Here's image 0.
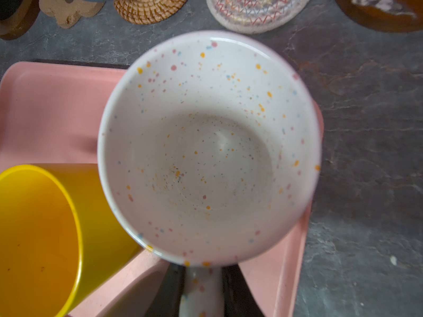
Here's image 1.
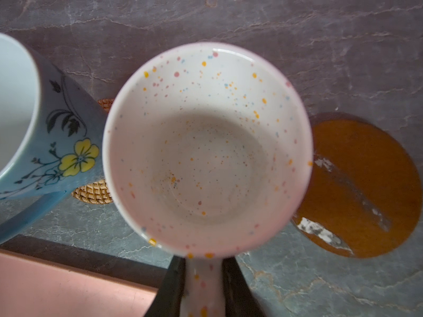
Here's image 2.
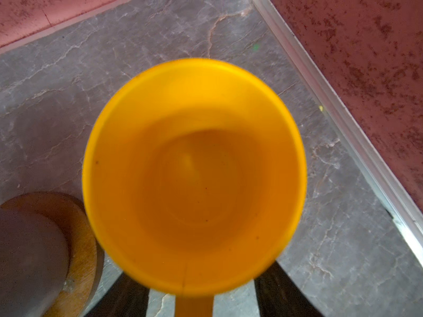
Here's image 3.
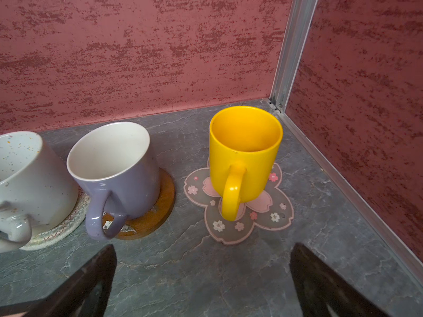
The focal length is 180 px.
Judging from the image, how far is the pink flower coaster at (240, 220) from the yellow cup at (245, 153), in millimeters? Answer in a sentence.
The distance from the pink flower coaster at (240, 220) to the yellow cup at (245, 153) is 99 mm.
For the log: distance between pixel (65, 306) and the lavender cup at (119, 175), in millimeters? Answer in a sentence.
The segment joining pixel (65, 306) and the lavender cup at (119, 175) has a length of 114 mm.
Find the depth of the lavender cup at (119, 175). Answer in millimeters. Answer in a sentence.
The lavender cup at (119, 175) has a depth from the camera of 163 mm.
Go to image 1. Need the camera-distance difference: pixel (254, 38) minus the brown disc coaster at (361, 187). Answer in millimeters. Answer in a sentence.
Along the depth axis, pixel (254, 38) lies beyond the brown disc coaster at (361, 187) by 38 mm.
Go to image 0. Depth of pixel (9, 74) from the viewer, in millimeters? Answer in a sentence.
Pixel (9, 74) sits 215 mm from the camera.
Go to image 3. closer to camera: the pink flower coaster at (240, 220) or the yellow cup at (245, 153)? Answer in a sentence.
Comparing the pink flower coaster at (240, 220) and the yellow cup at (245, 153), the smaller distance from the camera belongs to the yellow cup.
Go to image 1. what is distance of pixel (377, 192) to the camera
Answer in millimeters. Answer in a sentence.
From the lens, pixel (377, 192) is about 157 mm away.
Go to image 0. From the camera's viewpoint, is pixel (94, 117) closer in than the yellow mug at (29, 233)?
no
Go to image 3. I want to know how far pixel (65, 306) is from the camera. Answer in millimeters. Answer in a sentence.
The depth of pixel (65, 306) is 61 mm.
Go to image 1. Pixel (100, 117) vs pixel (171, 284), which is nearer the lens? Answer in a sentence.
Of pixel (100, 117) and pixel (171, 284), the shallower in depth is pixel (171, 284).
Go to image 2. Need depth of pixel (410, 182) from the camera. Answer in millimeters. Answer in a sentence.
The estimated depth of pixel (410, 182) from the camera is 218 mm.
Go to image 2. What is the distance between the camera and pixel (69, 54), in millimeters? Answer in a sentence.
Judging by eye, pixel (69, 54) is 181 mm from the camera.
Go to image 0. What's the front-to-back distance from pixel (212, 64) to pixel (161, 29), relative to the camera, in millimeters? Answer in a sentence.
The additional distance from the camera to pixel (161, 29), beyond pixel (212, 64), is 113 mm.
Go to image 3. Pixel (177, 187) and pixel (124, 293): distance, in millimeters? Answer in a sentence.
Pixel (177, 187) and pixel (124, 293) are 131 mm apart.
